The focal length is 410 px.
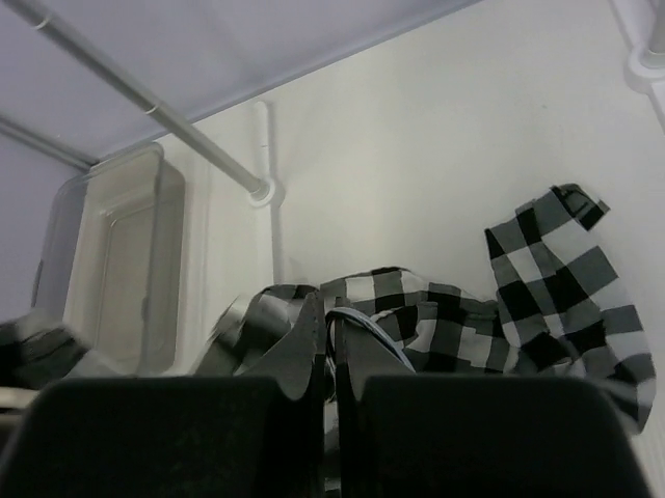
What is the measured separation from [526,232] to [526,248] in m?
0.019

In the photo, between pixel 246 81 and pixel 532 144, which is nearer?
pixel 532 144

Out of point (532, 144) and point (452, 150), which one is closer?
point (532, 144)

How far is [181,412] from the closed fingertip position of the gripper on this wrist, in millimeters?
117

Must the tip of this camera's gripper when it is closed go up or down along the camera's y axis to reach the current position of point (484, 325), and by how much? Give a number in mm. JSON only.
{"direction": "down", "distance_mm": 62}

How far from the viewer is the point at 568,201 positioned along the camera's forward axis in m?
0.460

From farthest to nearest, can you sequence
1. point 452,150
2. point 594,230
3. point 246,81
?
point 246,81 > point 452,150 > point 594,230

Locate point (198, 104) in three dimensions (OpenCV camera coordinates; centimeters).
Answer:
(-28.0, -30.4, 82.2)

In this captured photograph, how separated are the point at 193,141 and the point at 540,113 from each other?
0.440 m

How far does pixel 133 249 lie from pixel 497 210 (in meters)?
0.669

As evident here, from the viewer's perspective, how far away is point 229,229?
0.695 metres

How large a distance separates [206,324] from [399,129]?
0.429 m

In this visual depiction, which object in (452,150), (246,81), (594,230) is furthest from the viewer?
(246,81)

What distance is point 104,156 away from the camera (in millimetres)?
968

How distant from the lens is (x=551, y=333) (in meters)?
0.427

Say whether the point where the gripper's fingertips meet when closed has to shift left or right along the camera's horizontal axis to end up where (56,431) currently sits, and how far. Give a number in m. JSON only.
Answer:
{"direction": "left", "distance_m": 0.020}

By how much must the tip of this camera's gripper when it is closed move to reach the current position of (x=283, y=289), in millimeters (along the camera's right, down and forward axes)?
(-75, 33, 434)

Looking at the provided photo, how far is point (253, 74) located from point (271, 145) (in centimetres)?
16.0

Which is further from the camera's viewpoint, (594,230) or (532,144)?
(532,144)

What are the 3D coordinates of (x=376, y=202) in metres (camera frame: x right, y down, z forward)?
(0.057, -0.072, 0.581)

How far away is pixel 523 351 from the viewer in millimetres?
432

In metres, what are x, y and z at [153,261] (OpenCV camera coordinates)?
(-0.297, 0.014, 0.656)

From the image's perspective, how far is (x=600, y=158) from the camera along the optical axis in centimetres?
46.5

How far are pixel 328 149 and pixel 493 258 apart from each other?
0.311 m

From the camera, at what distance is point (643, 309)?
406 millimetres

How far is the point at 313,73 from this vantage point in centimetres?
72.0

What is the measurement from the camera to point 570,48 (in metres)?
0.520
